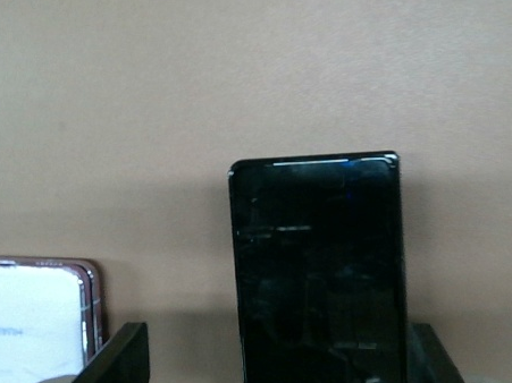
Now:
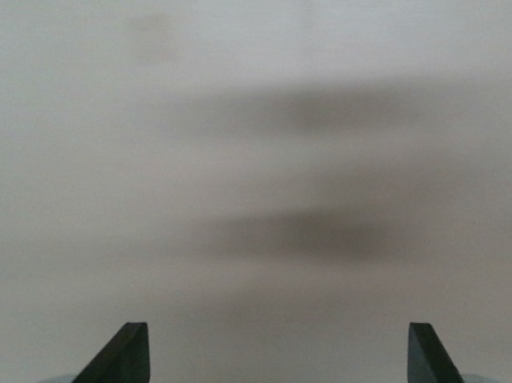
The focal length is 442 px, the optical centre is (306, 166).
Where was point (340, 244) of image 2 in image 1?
out of view
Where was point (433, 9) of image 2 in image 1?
out of view
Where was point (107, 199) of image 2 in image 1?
[437, 168]
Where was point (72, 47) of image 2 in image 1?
out of view
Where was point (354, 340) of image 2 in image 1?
out of view
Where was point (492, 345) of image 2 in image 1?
out of view
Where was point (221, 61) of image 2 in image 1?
out of view
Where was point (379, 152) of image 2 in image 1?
out of view
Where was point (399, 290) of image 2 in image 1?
out of view
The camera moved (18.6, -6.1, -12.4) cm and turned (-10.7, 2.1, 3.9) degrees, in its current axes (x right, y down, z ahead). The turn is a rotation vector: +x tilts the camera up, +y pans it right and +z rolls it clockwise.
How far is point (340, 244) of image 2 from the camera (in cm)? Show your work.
Same point in image 1: out of view, so can't triangulate
Depth ≈ 30.7 cm
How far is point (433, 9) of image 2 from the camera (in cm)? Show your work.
Same point in image 1: out of view, so can't triangulate
Depth ≈ 26.2 cm
